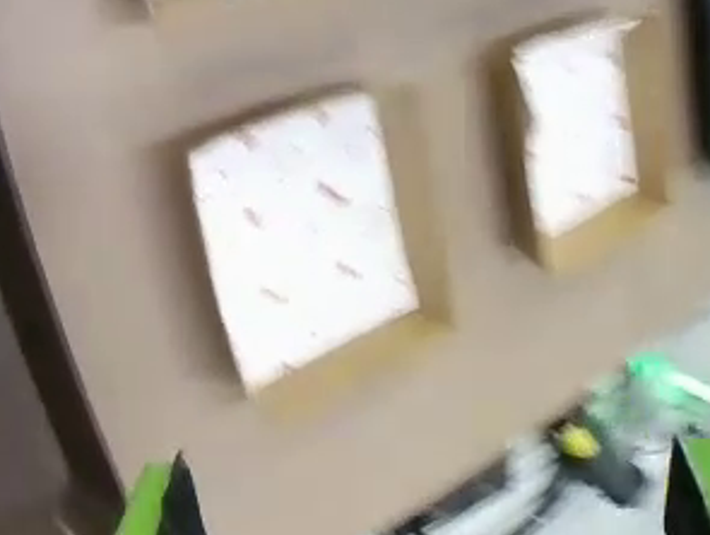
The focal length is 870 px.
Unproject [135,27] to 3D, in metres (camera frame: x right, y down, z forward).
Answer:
(-0.101, -0.106, 0.378)

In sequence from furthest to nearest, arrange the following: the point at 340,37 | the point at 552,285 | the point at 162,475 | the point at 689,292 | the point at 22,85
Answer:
the point at 689,292
the point at 552,285
the point at 340,37
the point at 22,85
the point at 162,475

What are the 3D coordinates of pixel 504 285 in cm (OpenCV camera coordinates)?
(9.5, 1.2, 55.2)

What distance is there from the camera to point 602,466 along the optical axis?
854 mm

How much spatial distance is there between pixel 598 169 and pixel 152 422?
33.6cm

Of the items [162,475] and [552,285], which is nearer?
[162,475]

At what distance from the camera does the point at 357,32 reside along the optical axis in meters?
0.448

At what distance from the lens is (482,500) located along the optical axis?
80.5 centimetres

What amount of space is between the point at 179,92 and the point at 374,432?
0.235m

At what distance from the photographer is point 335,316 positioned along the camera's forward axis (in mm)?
480

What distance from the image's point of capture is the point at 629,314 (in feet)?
2.109

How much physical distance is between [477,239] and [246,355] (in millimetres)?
167

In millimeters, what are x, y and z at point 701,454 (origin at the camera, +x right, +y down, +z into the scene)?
(53, 30, 126)

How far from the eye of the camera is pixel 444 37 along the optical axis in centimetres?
48.1

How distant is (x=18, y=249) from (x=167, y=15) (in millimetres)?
126

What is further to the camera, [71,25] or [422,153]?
[422,153]

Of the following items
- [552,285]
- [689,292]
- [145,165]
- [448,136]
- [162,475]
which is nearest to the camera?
[162,475]

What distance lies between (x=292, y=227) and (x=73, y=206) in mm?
117

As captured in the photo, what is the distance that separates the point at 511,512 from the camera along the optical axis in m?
0.834

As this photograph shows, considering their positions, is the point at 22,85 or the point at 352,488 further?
the point at 352,488

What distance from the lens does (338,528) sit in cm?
51.7

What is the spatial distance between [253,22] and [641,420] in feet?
2.223

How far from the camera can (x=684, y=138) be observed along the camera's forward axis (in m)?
0.628
